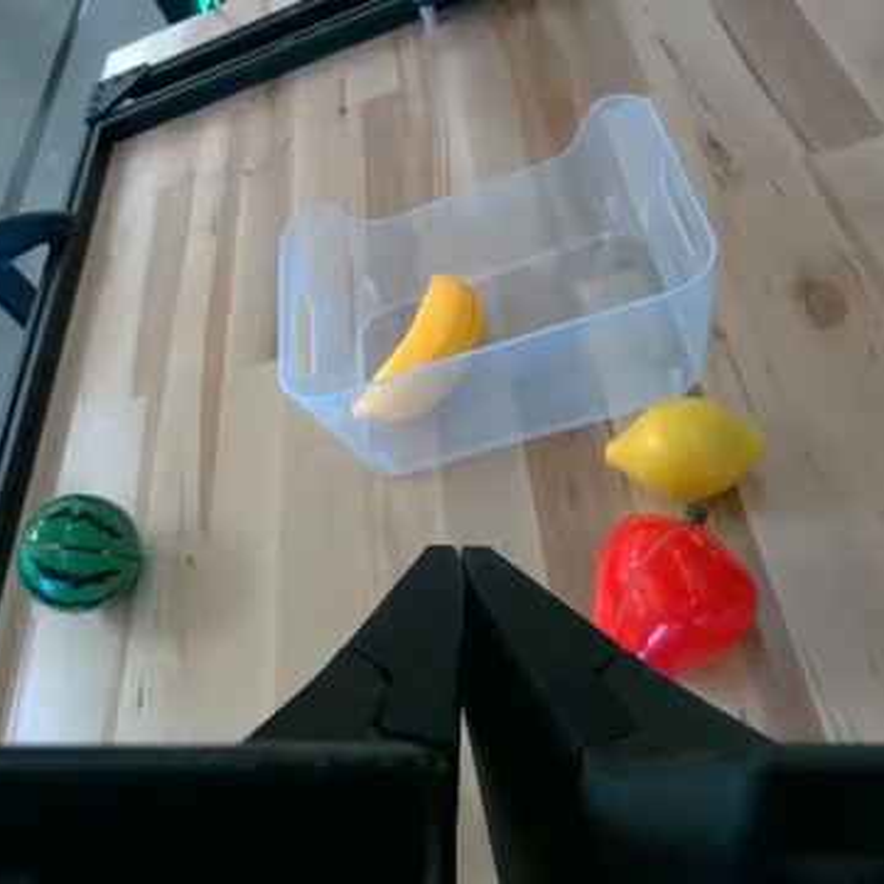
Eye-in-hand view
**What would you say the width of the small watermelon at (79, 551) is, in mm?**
60 mm or so.

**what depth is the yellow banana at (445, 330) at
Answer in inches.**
Maybe 16.1 in.

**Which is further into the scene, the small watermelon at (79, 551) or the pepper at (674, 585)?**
The small watermelon lies farther out.

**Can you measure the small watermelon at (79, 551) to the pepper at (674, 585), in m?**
Roughly 0.284 m.

